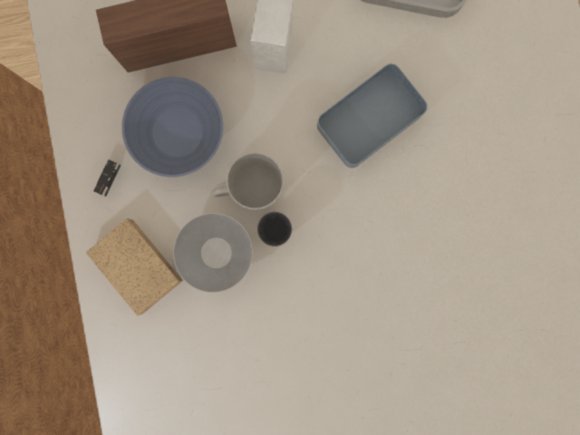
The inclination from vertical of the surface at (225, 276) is 40°.
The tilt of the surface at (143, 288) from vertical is 90°.
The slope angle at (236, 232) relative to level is 53°.
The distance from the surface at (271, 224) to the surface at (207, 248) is 110 mm.
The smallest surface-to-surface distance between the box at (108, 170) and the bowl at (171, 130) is 35 mm.
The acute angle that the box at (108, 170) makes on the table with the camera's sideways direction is 65°.
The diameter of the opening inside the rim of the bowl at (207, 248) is 120 mm.
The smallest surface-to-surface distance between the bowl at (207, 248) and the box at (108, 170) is 144 mm.
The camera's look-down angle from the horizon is 86°.
